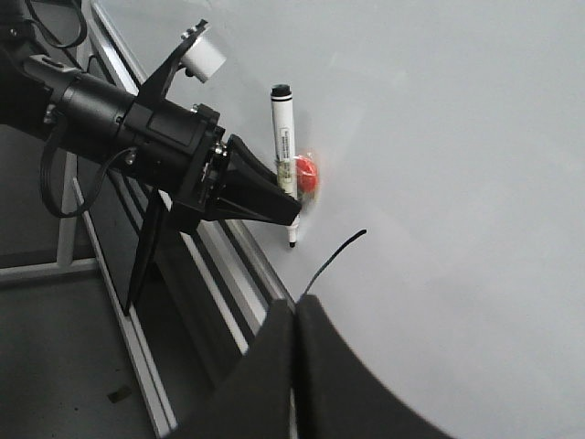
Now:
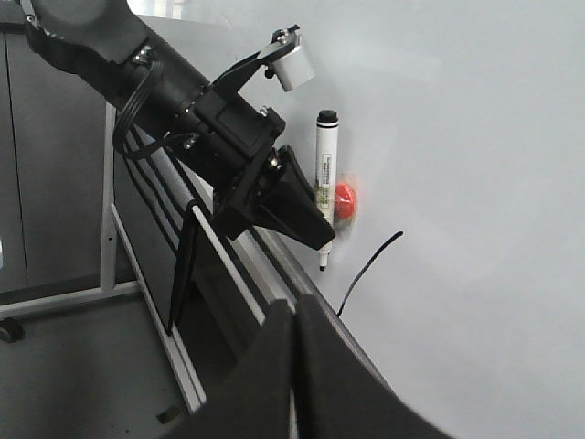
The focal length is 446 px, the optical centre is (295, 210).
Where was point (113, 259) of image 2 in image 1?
[72, 235]
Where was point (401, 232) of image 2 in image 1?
[365, 230]
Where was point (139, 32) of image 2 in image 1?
moved
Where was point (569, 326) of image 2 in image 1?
[511, 325]
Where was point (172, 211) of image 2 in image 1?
[137, 191]
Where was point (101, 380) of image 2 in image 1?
[51, 356]
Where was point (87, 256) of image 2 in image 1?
[44, 230]
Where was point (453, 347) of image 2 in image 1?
[404, 339]
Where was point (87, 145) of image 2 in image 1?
hidden
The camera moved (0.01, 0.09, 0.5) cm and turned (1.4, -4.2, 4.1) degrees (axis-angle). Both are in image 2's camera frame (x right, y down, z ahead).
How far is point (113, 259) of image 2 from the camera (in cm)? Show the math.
In image 1: (72, 235)
Lens distortion: small
Corrected for the turn = (72, 235) rotated by (-1.4, 4.2, -4.1) degrees = (114, 259)
Shift in x = 114 - 113 = 1 px, too small to triangulate
Depth ≈ 132.4 cm
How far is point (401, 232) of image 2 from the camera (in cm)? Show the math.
In image 1: (365, 230)
Lens distortion: small
Corrected for the turn = (365, 230) rotated by (-1.4, 4.2, -4.1) degrees = (401, 235)
Shift in y = 235 - 232 = 3 px, too small to triangulate
Depth ≈ 31.1 cm
